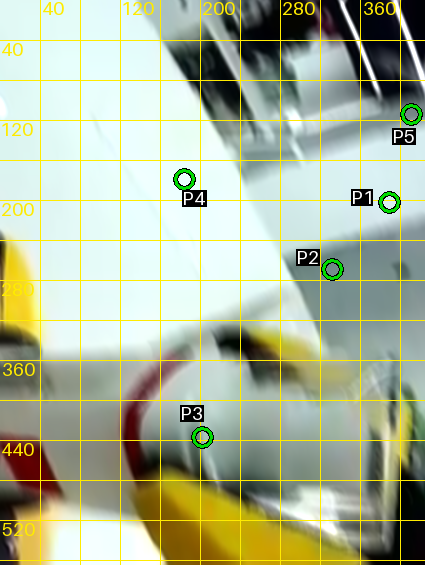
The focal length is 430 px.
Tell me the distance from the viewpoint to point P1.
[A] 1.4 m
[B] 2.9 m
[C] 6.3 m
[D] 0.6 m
[B] 2.9 m
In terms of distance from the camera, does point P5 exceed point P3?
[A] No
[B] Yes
[B] Yes
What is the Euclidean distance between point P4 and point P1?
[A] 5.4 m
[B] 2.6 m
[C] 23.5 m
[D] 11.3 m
[B] 2.6 m
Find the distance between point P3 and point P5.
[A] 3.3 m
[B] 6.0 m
[A] 3.3 m
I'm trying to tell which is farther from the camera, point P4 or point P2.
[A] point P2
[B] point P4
[A] point P2
